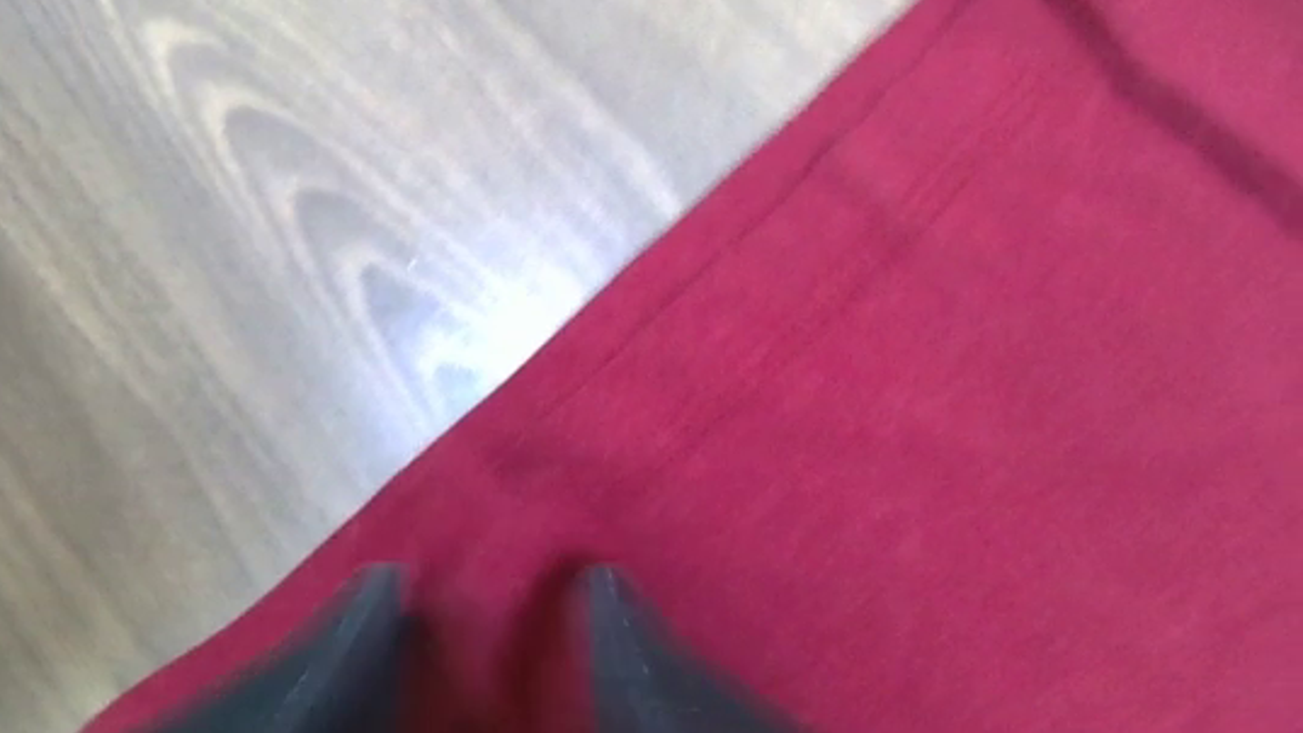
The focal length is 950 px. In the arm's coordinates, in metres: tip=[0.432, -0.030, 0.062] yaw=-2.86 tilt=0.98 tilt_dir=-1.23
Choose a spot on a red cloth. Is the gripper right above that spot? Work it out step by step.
Red cloth: pixel (932, 423)
Going straight down, the gripper lands at: (522, 588)
Error right in the picture ≈ 0.082 m
Error up in the picture ≈ 0.031 m
Picture right, in the arm's axes = (cos(yaw), sin(yaw)) = (cos(-2.86), sin(-2.86)) = (-0.961, -0.278)
Picture up, in the arm's axes = (-sin(yaw), cos(yaw)) = (0.278, -0.961)
Move = error right · picture right + error up · picture up = 0.082 · (-0.961, -0.278) + 0.031 · (0.278, -0.961) = (-0.070, -0.053) m
Goal = tip + move = (0.432, -0.030) + (-0.070, -0.053) = (0.362, -0.083) m
Distance to move = √((-0.070)² + (-0.053)²) = 0.088 m
Lined up (within 0.02 m)? 0.088 ≥ 0.02, so no
